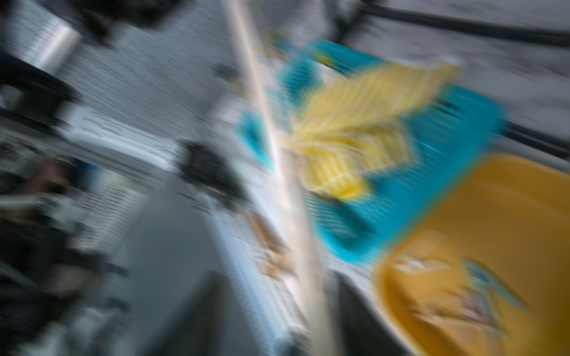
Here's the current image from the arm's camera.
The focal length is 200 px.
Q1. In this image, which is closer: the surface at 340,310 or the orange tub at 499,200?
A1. The surface at 340,310 is the nearer one.

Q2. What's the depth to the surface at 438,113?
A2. Looks like 29.9 cm.

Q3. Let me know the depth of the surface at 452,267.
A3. About 28.0 cm.

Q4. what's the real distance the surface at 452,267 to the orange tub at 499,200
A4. They're about 10.9 cm apart.

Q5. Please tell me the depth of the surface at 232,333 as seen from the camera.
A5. Maybe 40.4 cm.

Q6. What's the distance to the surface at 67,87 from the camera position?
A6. Roughly 34.5 cm from the viewpoint.

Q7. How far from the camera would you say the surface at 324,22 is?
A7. I'd estimate 61.8 cm.

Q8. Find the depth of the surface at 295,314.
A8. Estimated at 36.3 cm.

